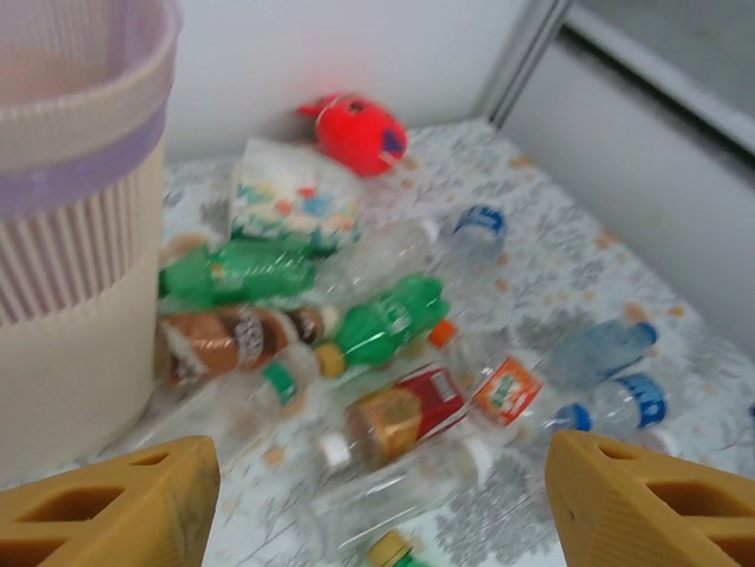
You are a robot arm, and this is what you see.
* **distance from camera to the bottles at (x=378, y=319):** 43 centimetres
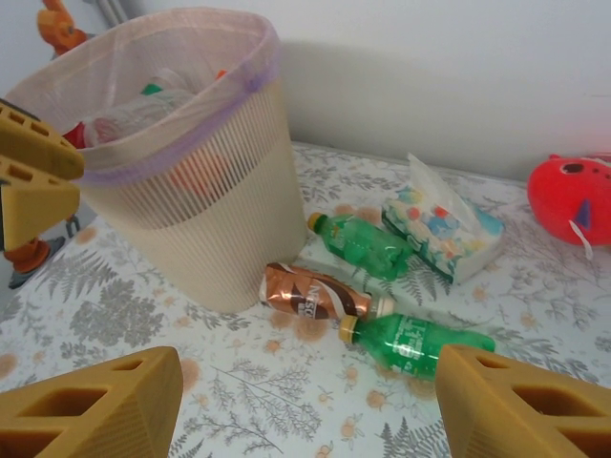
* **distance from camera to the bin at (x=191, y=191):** 34 centimetres
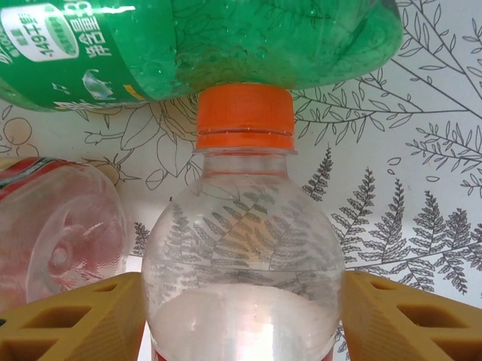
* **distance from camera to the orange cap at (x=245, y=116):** 8 centimetres
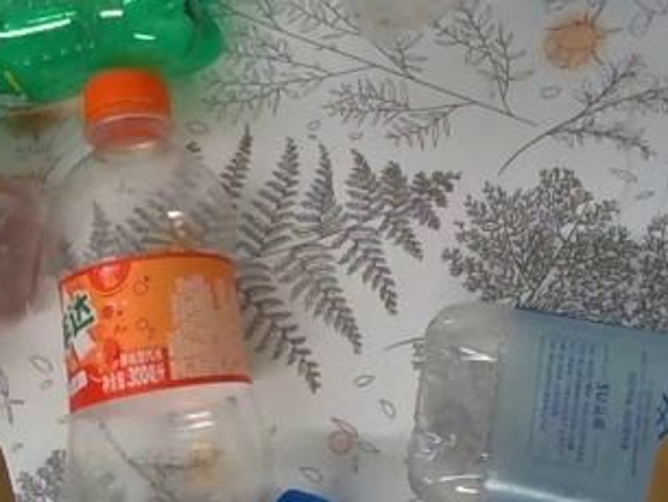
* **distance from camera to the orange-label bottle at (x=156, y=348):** 25 centimetres
